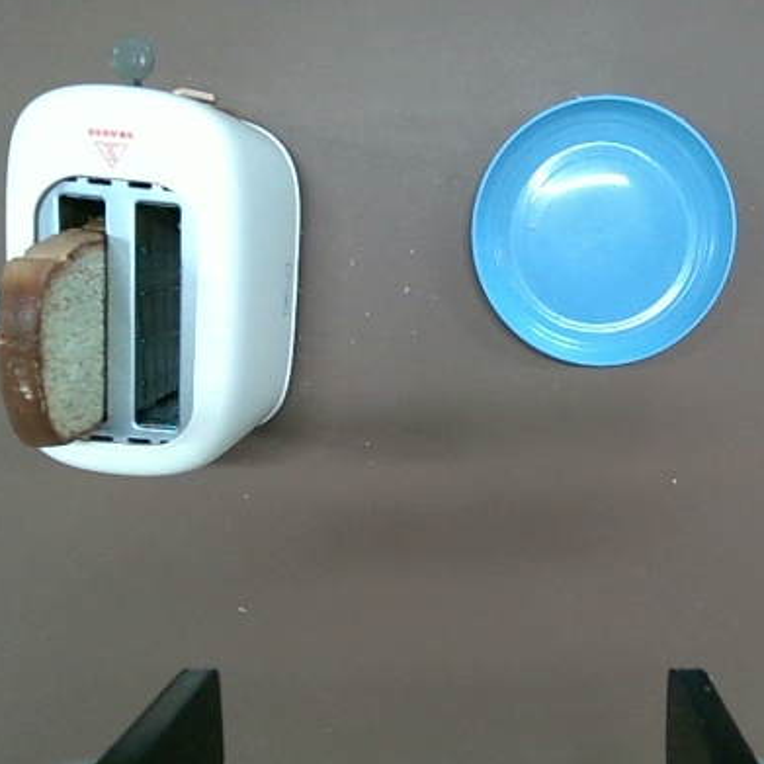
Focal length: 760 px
Input: If a perception system reported the toaster's side relative to the gripper in the camera view without error, which side would it report, left or right?
Output: Left.
Input: Suppose the robot wants the toaster dead centre in its view. Should it rotate the camera left or right?
Output: Left.
